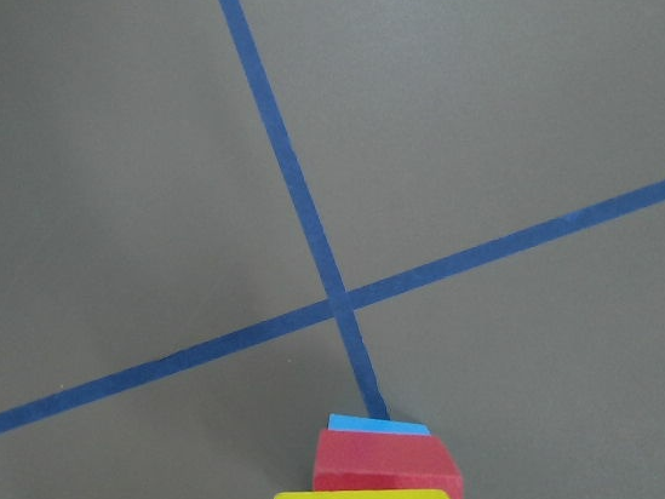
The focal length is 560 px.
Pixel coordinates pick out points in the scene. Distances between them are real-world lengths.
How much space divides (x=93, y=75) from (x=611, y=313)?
0.294 metres

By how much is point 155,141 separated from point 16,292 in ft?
0.349

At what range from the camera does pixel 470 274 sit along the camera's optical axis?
0.288 m

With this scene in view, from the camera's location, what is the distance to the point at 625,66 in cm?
29.5

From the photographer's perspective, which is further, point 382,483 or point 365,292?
point 365,292

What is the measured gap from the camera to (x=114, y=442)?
0.930 feet

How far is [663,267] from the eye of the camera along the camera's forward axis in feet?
0.946

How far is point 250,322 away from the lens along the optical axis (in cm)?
28.7

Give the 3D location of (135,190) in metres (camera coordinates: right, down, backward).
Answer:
(-0.102, -0.030, -0.291)

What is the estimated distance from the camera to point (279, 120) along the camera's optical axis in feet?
0.959

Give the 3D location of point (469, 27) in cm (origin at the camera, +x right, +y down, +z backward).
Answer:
(7.1, -11.6, -29.6)

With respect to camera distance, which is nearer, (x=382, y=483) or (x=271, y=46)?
(x=382, y=483)

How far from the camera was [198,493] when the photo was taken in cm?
28.2

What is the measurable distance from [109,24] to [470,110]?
0.639ft

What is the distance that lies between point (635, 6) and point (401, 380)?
0.230m

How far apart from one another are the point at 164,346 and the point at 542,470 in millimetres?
201

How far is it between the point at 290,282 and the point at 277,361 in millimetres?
41

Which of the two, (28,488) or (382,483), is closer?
(382,483)

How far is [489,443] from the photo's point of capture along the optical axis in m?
0.283

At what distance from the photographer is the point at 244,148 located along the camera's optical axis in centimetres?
29.2

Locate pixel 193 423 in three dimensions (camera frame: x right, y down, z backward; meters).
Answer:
(-0.071, 0.088, -0.284)
